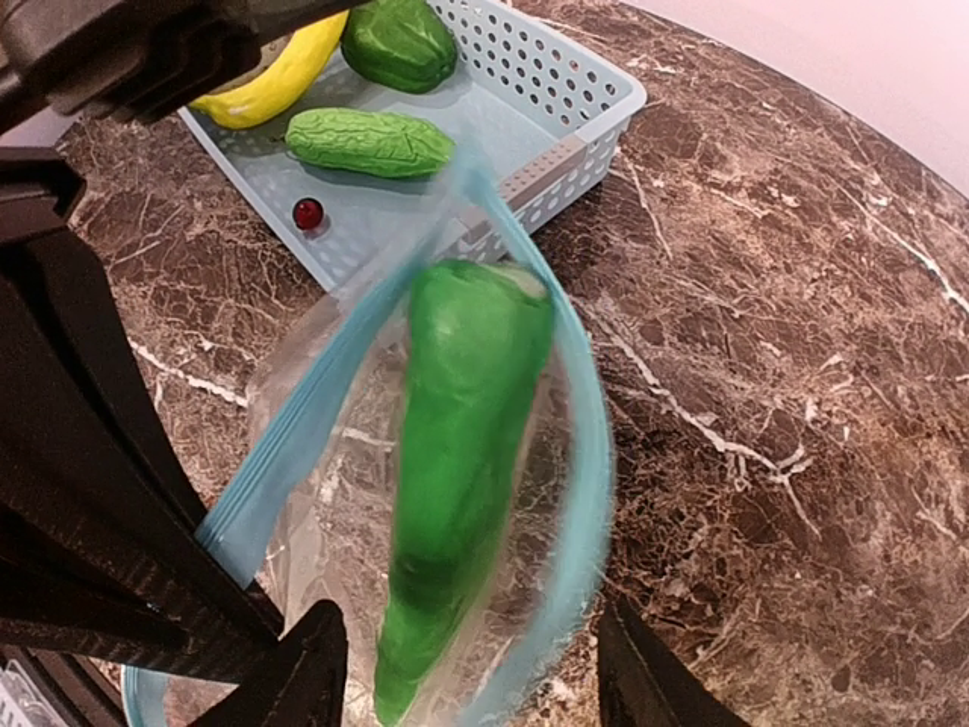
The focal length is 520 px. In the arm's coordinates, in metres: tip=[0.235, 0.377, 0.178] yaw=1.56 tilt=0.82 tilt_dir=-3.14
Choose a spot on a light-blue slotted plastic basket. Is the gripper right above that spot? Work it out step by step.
Light-blue slotted plastic basket: at (542, 105)
Spot straight below the gripper: (480, 587)
Gap right in the image: about 0.048 m
Gap up in the image: about 0.303 m
Image right, in the arm's axes = (cos(yaw), sin(yaw)) = (cos(1.56), sin(1.56)) = (0.011, 1.000)
Image up, in the arm's axes = (-sin(yaw), cos(yaw)) = (-1.000, 0.011)
Move = gap right * image right + gap up * image up = 0.048 * (0.011, 1.000) + 0.303 * (-1.000, 0.011) = (-0.302, 0.051) m
New position = tip + move = (0.235, 0.377) + (-0.302, 0.051) = (-0.067, 0.428) m
Distance to move = sqrt((-0.302)^2 + 0.051^2) = 0.306 m
Lined up (within 0.02 m)? 0.306 >= 0.02, so no
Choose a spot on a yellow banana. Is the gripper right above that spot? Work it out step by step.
Yellow banana: at (250, 105)
Spot straight below the gripper: (480, 587)
Gap right in the image: about -0.159 m
Gap up in the image: about 0.304 m
Image right, in the arm's axes = (cos(yaw), sin(yaw)) = (cos(1.56), sin(1.56)) = (0.011, 1.000)
Image up, in the arm's axes = (-sin(yaw), cos(yaw)) = (-1.000, 0.011)
Move = gap right * image right + gap up * image up = -0.159 * (0.011, 1.000) + 0.304 * (-1.000, 0.011) = (-0.306, -0.156) m
New position = tip + move = (0.235, 0.377) + (-0.306, -0.156) = (-0.071, 0.221) m
Distance to move = sqrt((-0.306)^2 + (-0.156)^2) = 0.343 m
Lined up (within 0.02 m)? 0.343 >= 0.02, so no
